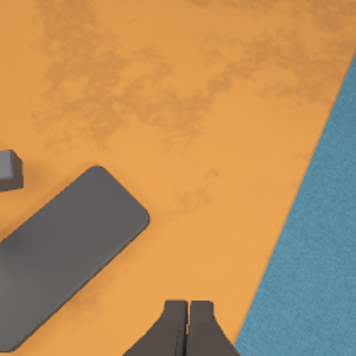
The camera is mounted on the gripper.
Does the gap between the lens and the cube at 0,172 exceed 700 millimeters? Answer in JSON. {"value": false}
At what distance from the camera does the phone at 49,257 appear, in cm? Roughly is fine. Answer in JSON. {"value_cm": 33}
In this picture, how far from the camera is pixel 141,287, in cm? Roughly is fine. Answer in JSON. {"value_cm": 33}
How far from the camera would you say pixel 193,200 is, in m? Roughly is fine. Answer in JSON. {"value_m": 0.36}
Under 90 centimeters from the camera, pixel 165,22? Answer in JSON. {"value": true}
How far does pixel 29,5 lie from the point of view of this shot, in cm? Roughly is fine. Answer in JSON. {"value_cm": 44}
